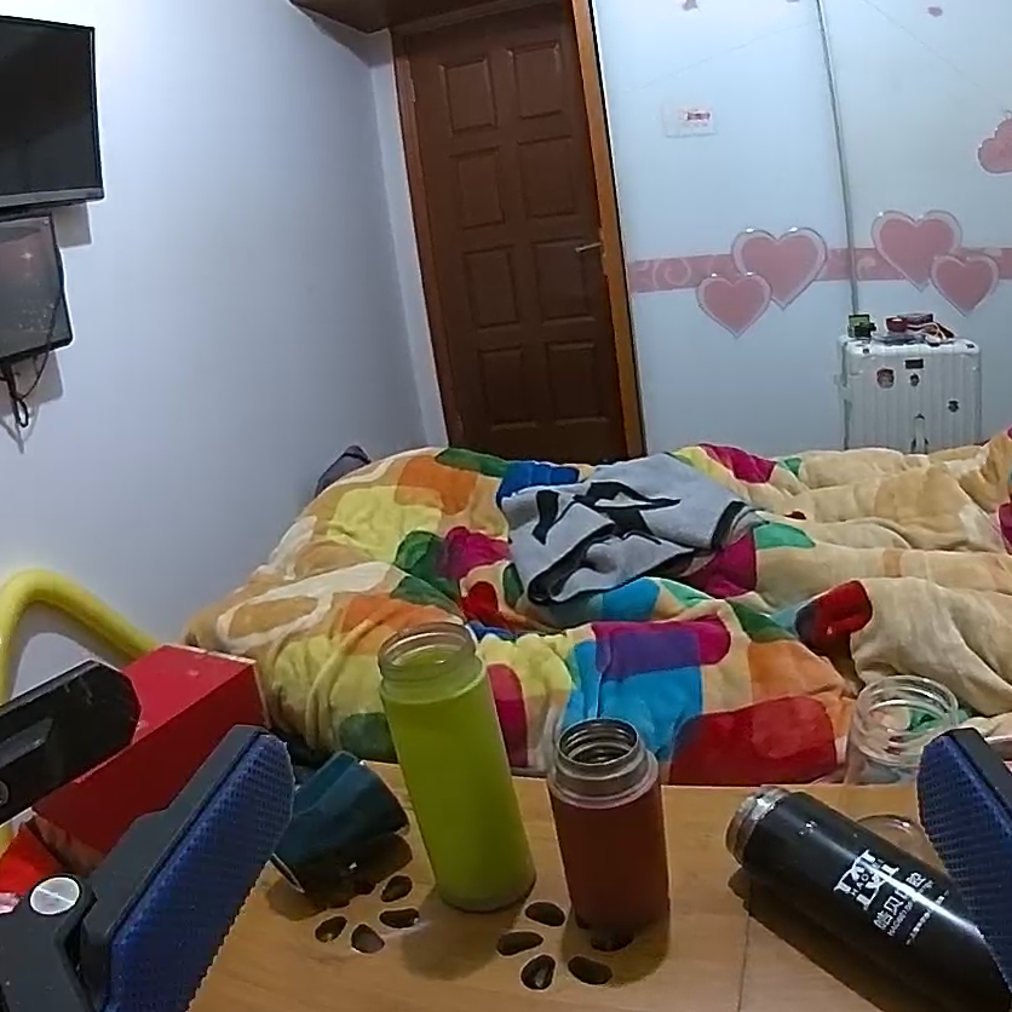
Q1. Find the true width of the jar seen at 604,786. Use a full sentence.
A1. The jar seen at 604,786 is roughly 56mm across.

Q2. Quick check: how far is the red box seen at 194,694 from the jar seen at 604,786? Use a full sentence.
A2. As the crow flies, the red box seen at 194,694 to the jar seen at 604,786 is 538mm.

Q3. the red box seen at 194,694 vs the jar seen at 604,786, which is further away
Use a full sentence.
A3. As for the red box seen at 194,694 and the jar seen at 604,786, the farther away is the red box.

